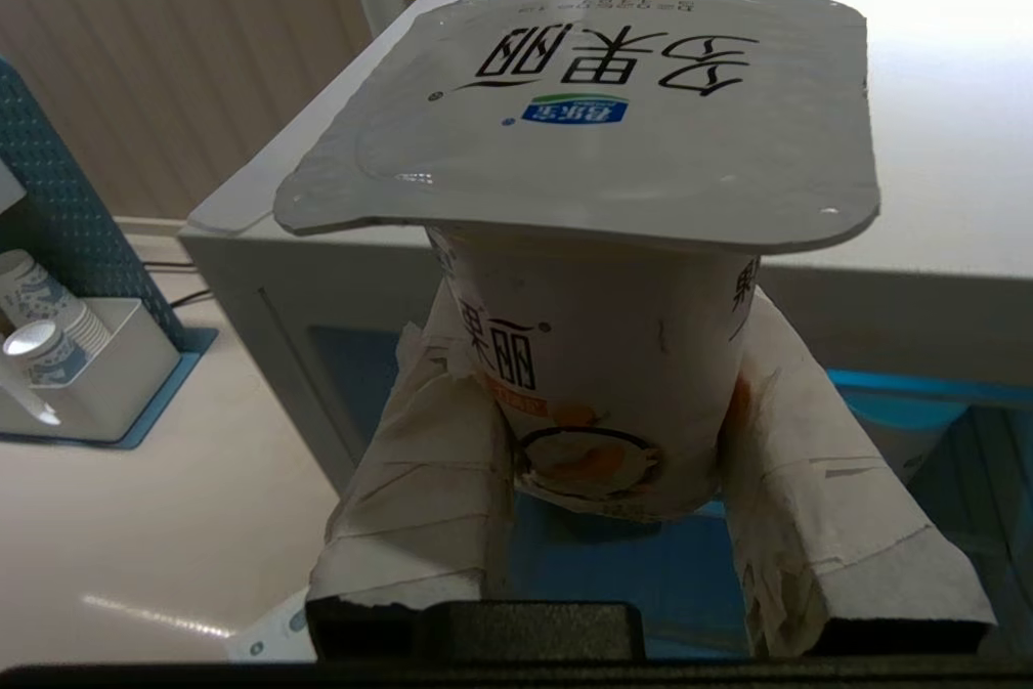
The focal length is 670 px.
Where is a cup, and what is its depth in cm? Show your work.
Pixel: (39, 347)
Edge pixels: (20, 328), (71, 380)
Size in pixels = sqrt((71 - 20)**2 + (380 - 328)**2) = 73 px
Actual size ~ 7.4 cm
Distance from the camera = focal length * actual size / size in pixels = 670 * 7.4 / 73 = 67.9 cm
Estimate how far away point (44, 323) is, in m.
0.725
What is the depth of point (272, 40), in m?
0.798
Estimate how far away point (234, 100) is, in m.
0.875
